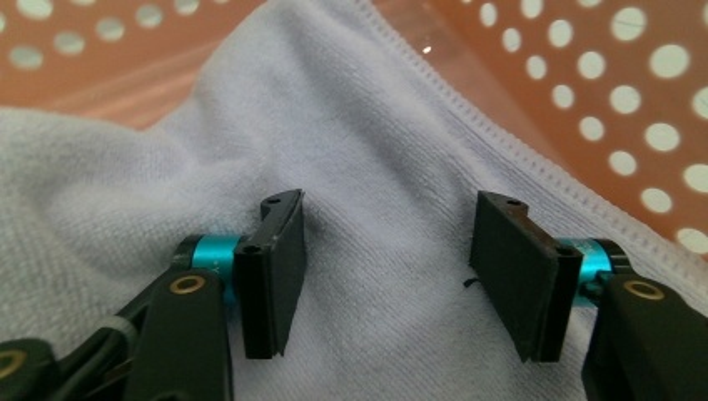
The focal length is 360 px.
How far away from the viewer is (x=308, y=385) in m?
0.092

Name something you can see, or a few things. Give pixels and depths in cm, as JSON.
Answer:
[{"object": "towel", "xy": [376, 151], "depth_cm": 12.2}, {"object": "basket wall", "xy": [601, 82], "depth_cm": 11.8}]

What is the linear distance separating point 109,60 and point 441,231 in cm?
14.6

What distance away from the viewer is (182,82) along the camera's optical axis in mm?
157

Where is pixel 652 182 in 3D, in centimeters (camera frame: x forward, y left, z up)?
(11.8, -9.7, 0.6)

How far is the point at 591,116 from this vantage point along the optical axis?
12.6 centimetres

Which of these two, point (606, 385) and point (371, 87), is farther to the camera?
point (371, 87)

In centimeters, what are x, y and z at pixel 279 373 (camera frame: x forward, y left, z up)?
(9.2, 1.9, -4.4)

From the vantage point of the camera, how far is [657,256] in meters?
0.097

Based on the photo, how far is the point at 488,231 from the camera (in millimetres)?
94

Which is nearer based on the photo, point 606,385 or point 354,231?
point 606,385

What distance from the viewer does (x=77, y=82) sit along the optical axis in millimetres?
145

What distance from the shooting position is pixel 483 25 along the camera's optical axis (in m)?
0.151

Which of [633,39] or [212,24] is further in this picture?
[212,24]

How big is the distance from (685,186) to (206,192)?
5.57 inches

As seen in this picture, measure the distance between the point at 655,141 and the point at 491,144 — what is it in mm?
48

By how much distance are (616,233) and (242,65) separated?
0.134m

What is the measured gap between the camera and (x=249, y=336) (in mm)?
74
